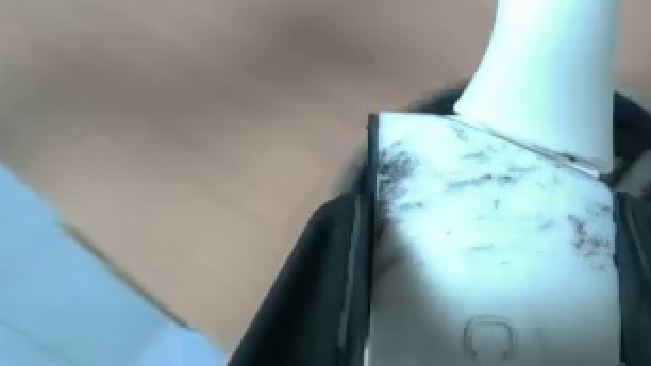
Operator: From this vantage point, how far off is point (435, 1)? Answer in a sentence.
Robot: Point (435, 1) has a depth from the camera of 659 mm.
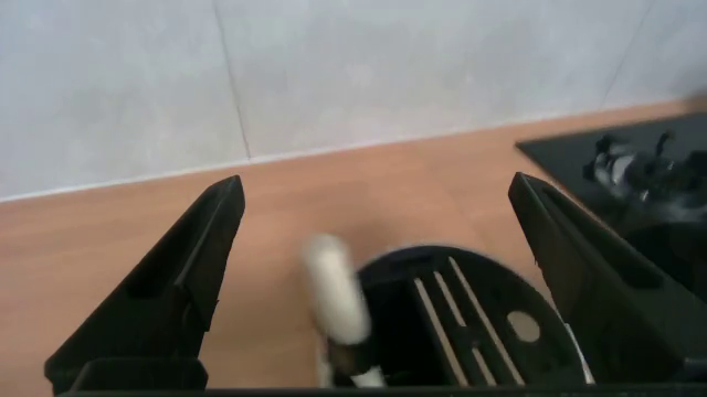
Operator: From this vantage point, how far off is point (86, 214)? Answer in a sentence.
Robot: Point (86, 214) has a depth from the camera of 525 mm.
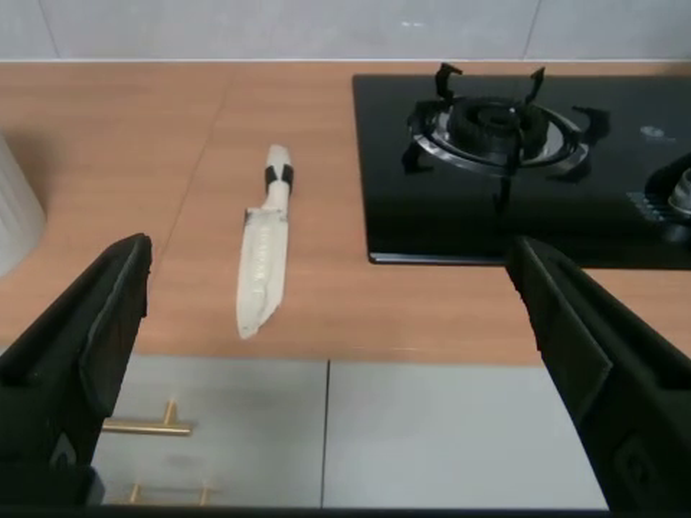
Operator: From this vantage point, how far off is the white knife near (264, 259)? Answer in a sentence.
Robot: The white knife near (264, 259) has a depth from the camera of 405 mm.
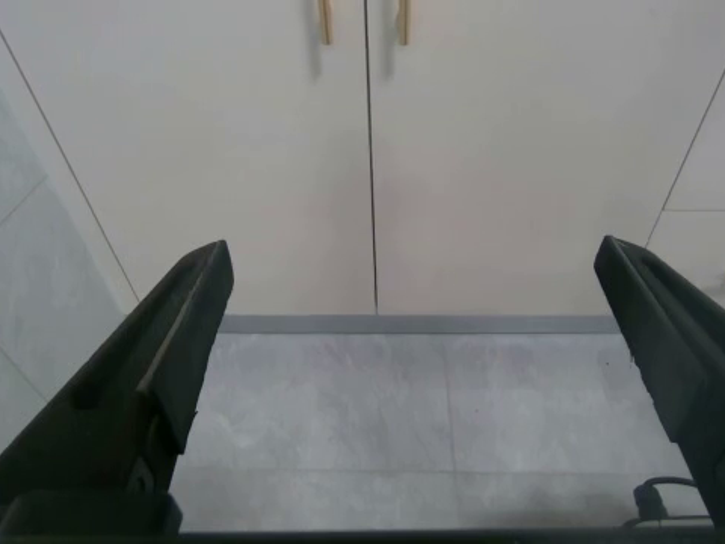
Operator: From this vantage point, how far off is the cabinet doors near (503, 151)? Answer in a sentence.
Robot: The cabinet doors near (503, 151) has a depth from the camera of 643 mm.
